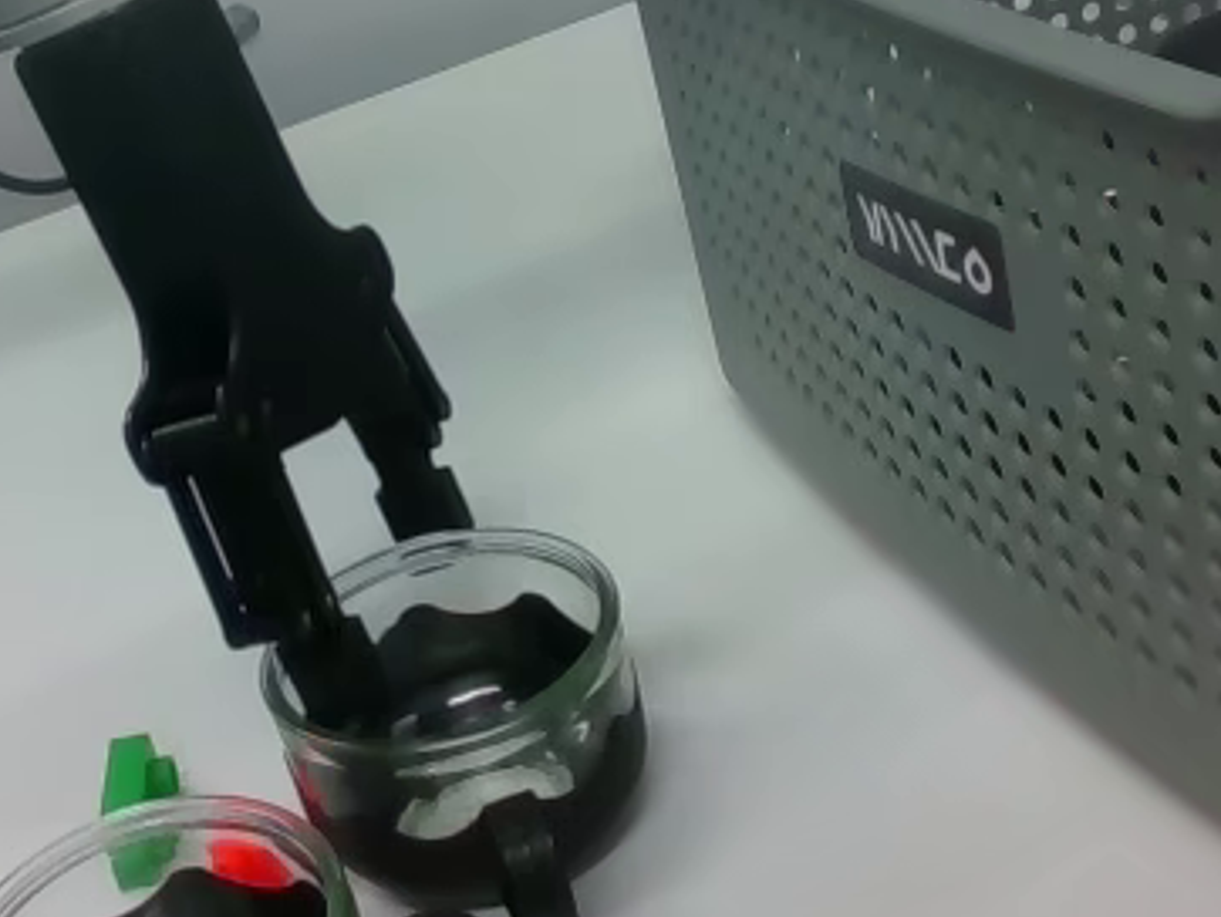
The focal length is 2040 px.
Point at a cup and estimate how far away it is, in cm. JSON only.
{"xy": [484, 793], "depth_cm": 41.1}
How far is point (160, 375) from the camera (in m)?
0.422
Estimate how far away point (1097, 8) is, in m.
0.599
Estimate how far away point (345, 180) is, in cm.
79.6
